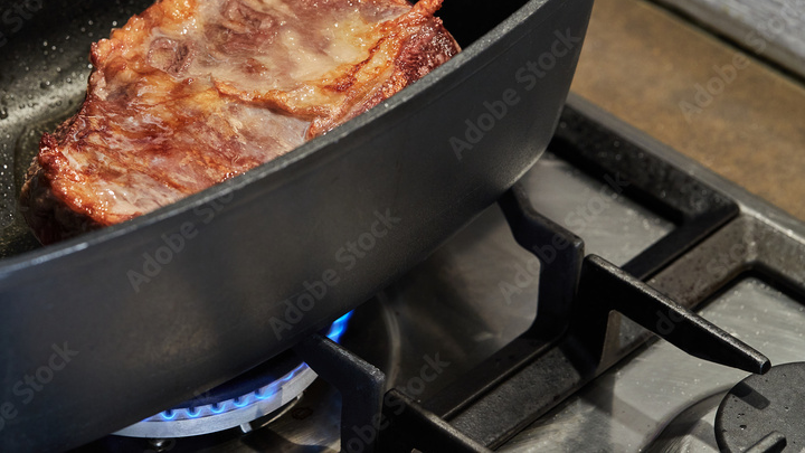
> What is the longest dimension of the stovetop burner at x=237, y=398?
4.4 in
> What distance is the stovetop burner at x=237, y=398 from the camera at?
30.5 in
